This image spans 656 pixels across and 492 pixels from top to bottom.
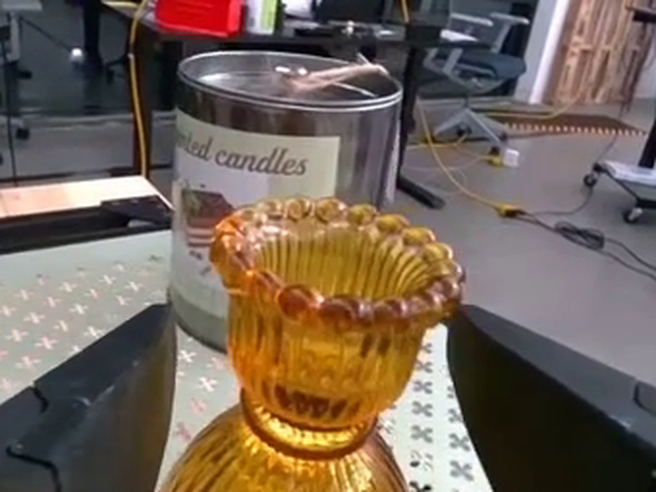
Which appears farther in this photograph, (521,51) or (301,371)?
(521,51)

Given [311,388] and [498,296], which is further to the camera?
[498,296]

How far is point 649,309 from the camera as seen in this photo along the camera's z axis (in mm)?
2554

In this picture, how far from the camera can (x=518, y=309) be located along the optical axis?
2.405 meters

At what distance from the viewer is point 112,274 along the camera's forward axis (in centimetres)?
24.6

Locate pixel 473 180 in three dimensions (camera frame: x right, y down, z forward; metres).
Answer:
(0.816, -0.375, 3.642)

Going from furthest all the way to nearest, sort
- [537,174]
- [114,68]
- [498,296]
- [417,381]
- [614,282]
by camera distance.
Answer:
[537,174]
[114,68]
[614,282]
[498,296]
[417,381]

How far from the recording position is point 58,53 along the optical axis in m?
3.456

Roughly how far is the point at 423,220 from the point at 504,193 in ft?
2.359

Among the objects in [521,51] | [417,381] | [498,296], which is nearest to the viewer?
[417,381]

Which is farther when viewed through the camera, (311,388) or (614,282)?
(614,282)

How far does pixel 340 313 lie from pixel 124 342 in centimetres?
3.1

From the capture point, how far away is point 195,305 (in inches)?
8.60

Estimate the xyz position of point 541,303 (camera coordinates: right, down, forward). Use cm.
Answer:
(79.7, 21.6, 246.2)

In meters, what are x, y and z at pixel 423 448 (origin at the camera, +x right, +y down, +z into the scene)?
(0.027, 0.059, 0.188)

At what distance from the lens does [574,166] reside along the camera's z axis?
13.308ft

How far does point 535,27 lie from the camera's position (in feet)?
14.879

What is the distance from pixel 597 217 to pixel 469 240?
0.871m

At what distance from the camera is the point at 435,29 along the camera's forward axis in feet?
9.551

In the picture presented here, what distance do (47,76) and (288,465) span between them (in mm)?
3728

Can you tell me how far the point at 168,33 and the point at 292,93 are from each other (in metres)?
2.134

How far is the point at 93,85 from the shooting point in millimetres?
3442

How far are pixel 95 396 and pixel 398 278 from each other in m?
0.055
